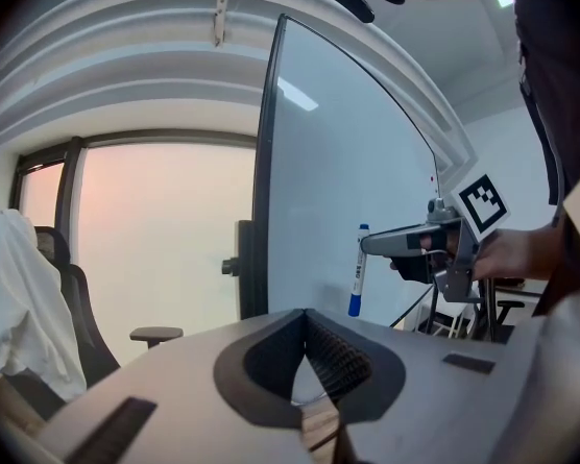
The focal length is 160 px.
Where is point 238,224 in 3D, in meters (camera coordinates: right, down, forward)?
(-0.062, -0.009, 0.185)

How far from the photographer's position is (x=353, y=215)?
0.302 metres

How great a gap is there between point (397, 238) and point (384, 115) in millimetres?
516

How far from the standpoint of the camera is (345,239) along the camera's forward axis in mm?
290

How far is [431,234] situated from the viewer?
14.6cm

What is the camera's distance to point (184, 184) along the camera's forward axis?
34.53 inches

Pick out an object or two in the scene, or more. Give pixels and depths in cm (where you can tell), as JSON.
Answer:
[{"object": "whiteboard", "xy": [349, 210], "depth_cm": 29.7}, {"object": "marker", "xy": [358, 272]}]

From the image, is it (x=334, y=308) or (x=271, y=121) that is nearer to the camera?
(x=271, y=121)

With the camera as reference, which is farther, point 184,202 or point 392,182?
point 184,202

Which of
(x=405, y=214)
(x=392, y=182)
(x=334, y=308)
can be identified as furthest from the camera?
(x=405, y=214)

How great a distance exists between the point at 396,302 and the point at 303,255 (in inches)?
17.58

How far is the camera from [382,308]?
0.387 metres

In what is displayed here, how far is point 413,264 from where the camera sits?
19.4 centimetres

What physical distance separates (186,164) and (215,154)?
19.9cm

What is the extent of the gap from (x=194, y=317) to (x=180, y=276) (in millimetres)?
283

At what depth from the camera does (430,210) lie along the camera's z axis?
0.182 m

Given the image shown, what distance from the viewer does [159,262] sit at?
2.663 feet

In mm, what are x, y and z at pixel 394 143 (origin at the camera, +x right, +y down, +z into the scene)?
(359, -311, 439)
